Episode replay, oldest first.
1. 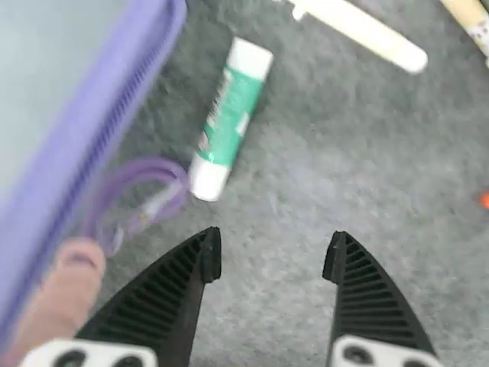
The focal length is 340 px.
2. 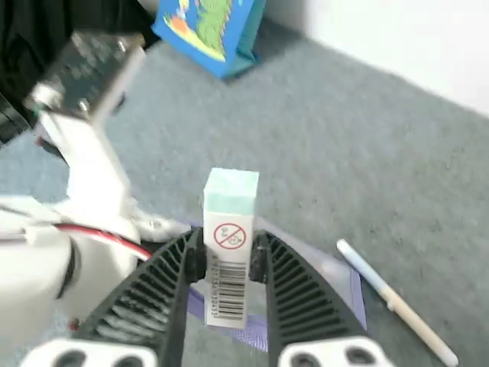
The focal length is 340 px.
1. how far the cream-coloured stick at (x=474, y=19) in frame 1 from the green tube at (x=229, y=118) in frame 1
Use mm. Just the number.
125
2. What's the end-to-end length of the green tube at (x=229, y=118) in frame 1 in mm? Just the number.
84
